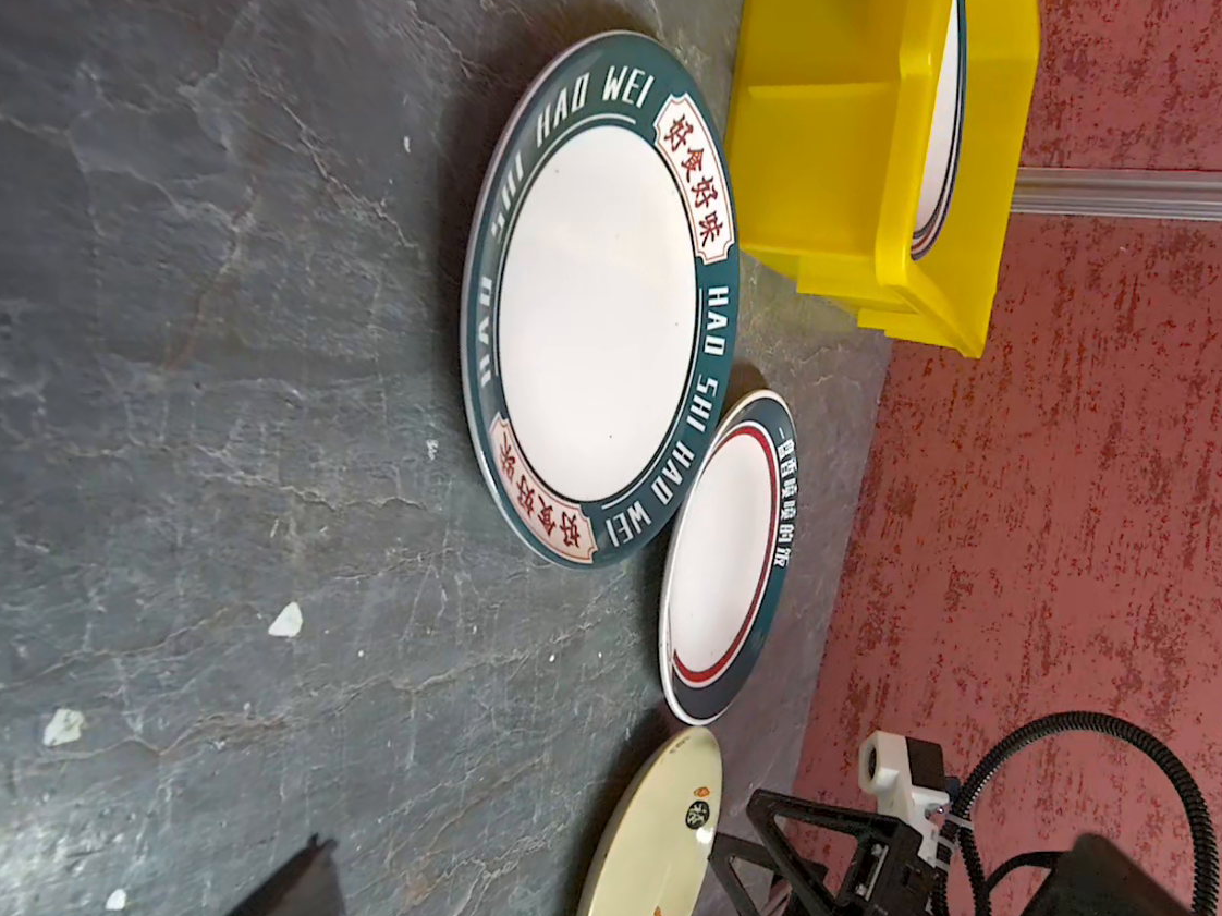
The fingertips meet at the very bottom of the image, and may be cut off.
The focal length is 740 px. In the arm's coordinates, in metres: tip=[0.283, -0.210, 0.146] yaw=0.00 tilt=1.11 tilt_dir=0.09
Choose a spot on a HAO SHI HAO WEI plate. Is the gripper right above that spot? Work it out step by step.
HAO SHI HAO WEI plate: at (605, 241)
Going straight down, the gripper lands at: (93, 612)
Gap right in the picture ≈ 0.180 m
Gap up in the picture ≈ 0.052 m
Picture right, in the arm's axes = (cos(yaw), sin(yaw)) = (cos(0.00), sin(0.00)) = (1.000, 0.000)
Picture up, in the arm's axes = (-sin(yaw), cos(yaw)) = (0.000, 1.000)
Move = gap right × picture right + gap up × picture up = 0.180 × (1.000, 0.000) + 0.052 × (0.000, 1.000) = (0.180, 0.052) m
Target = tip + move = (0.283, -0.210) + (0.180, 0.052) = (0.463, -0.158) m
Length of the move = √(0.180² + 0.052²) = 0.187 m
Lined up (within 0.02 m)? 0.187 ≥ 0.02, so no
